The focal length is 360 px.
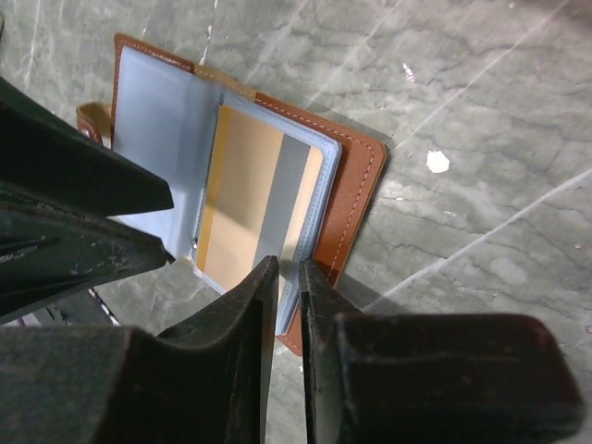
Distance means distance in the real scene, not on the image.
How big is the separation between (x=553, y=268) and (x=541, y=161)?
3.1 cm

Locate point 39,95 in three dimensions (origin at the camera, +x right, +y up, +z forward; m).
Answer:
(-0.205, 0.096, 0.279)

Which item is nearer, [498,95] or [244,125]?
[498,95]

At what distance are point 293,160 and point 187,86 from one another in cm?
6.8

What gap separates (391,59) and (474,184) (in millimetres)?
48

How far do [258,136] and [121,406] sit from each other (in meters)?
0.13

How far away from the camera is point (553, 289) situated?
0.10 metres

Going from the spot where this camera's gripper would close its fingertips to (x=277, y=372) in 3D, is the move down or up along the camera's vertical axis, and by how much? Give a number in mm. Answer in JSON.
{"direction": "down", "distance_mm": 61}

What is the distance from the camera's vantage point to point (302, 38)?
13.5cm

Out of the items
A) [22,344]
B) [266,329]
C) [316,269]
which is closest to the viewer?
[22,344]

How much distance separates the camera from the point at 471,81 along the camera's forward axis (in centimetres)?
10.6

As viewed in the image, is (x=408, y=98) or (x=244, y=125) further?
(x=244, y=125)

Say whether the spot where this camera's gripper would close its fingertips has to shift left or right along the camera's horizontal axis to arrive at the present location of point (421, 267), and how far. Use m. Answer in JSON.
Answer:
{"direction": "right", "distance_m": 0.045}

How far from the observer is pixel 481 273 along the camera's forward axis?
0.379 ft

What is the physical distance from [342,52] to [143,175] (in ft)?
0.32

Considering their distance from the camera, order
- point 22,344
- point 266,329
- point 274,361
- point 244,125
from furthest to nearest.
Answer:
1. point 274,361
2. point 244,125
3. point 266,329
4. point 22,344

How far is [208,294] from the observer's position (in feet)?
0.67

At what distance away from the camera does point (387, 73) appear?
12.0 centimetres

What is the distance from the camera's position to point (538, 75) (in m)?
0.10

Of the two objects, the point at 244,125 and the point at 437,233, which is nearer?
the point at 437,233

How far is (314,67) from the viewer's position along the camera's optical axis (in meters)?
0.14

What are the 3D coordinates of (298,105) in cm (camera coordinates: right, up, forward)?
(-0.2, 4.5, 14.3)

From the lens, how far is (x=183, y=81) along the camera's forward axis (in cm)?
16.6

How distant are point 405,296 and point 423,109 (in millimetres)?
66

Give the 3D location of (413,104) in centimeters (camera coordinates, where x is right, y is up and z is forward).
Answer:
(3.6, 3.7, 11.7)

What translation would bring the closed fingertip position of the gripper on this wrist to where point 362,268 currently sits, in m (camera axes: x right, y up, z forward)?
(0.026, -0.002, -0.008)

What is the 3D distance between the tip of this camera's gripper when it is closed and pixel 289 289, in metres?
0.02
